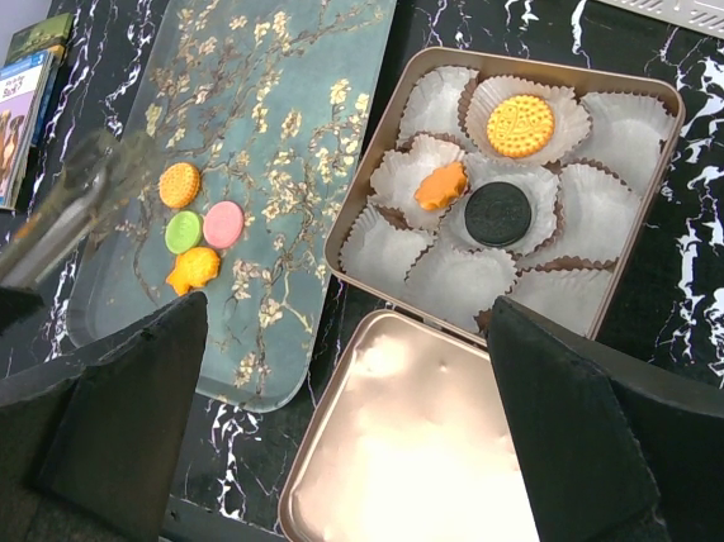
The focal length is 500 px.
To move the view from the pink disc at pixel (225, 218) over to the black disc at pixel (498, 209), should the frame pan right or left?
right
If a cover slid in from the right edge of the image, would the orange cookie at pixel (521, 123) be hidden before or after the green disc at pixel (183, 232)?
before
Switching this landscape shot to portrait by rotating it 90 degrees to the right, is the orange cookie below or above the pink disc at pixel (225, 218)?
below
If this photo were rotated 90 degrees counterclockwise, would the black disc at pixel (498, 209) end up above or below the green disc at pixel (183, 232)?
above
If pixels are streamed from the bottom row upward, does the black disc at pixel (498, 209) arrive after the orange cookie?
no
